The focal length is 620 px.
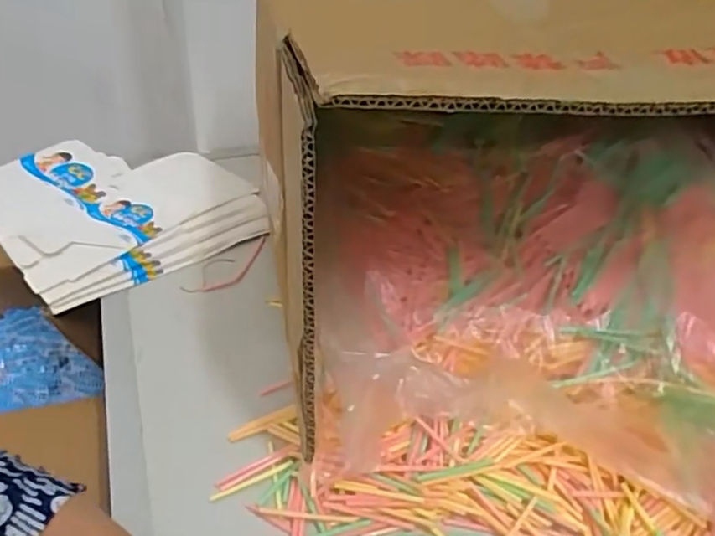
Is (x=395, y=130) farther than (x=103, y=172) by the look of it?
No

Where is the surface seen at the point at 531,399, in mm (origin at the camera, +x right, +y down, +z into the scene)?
(126, 96, 459)

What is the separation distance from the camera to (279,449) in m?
0.461

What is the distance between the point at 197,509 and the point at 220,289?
233 mm

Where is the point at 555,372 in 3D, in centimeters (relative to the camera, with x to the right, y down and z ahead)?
(14.5, 7.7, 46.4)

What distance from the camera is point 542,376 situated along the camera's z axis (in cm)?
46.3

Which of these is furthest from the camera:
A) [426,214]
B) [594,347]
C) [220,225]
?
[220,225]

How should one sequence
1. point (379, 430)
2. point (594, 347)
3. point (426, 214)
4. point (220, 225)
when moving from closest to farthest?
1. point (379, 430)
2. point (594, 347)
3. point (426, 214)
4. point (220, 225)

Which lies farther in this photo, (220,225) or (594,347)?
(220,225)

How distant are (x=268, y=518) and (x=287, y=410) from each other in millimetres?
90

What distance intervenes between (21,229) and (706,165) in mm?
654

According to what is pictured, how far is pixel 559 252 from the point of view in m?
0.508

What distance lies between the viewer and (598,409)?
44.8cm

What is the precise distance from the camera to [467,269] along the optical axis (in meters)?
0.513

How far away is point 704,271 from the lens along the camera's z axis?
48.8cm

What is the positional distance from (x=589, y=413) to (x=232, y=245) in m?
0.386

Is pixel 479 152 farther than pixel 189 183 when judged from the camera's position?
No

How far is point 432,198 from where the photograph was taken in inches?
21.27

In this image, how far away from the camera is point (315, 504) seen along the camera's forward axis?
0.421m

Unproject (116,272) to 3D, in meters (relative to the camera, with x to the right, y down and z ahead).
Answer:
(-0.238, 0.005, 0.601)

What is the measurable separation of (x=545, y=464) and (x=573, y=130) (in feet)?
0.962

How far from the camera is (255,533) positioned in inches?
16.41
